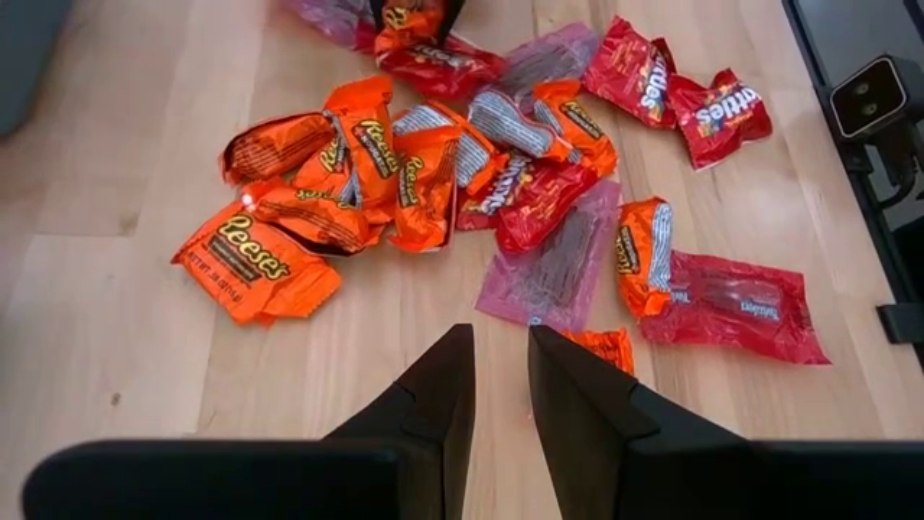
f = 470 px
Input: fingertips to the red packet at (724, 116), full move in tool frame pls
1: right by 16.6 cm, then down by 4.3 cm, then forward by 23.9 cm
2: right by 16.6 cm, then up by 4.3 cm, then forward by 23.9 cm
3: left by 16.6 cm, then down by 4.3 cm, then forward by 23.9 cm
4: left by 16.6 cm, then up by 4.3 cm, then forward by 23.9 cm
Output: 2
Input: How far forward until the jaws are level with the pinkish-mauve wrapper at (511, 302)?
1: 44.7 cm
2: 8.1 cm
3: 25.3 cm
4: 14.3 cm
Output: 4
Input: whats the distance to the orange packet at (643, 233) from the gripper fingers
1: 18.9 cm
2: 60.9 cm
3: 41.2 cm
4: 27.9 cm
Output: 1
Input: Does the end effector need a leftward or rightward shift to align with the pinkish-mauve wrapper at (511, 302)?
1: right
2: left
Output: 1
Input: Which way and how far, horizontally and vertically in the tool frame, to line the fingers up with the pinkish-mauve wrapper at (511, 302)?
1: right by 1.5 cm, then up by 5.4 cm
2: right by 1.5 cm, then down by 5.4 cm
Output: 2
